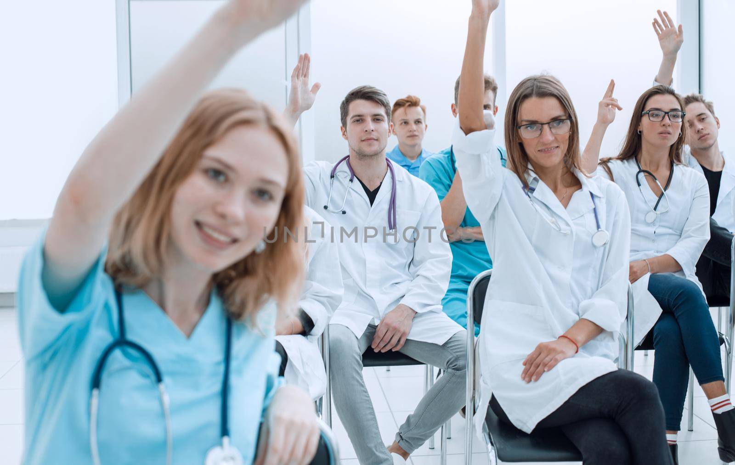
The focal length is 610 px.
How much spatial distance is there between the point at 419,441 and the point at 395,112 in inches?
83.9

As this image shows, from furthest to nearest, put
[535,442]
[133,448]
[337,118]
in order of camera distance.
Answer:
[337,118], [535,442], [133,448]

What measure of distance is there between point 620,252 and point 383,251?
92cm

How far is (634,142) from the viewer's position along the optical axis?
8.07 feet

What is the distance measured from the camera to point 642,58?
4.47m

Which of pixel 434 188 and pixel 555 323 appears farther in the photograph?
pixel 434 188

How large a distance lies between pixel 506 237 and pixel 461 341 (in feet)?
1.76

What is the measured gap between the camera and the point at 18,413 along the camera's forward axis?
8.39 feet

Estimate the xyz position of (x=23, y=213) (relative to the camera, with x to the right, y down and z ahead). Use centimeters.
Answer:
(-253, -14, 446)

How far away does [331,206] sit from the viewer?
2373 millimetres

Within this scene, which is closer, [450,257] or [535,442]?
[535,442]

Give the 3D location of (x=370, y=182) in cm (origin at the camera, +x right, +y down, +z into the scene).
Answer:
(1, -20, 242)

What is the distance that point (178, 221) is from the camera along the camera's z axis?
0.70m

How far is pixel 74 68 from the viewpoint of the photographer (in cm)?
434

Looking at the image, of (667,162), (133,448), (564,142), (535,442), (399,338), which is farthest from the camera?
(667,162)

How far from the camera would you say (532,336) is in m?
1.55

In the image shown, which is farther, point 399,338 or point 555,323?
point 399,338

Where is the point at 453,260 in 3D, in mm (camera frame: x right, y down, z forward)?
(356, 117, 2523)

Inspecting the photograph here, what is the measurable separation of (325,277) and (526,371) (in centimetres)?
80

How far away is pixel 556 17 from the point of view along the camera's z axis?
4402 millimetres

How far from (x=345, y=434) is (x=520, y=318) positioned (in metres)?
1.20

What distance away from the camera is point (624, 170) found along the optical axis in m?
2.42

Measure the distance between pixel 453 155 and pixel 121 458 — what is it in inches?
83.9
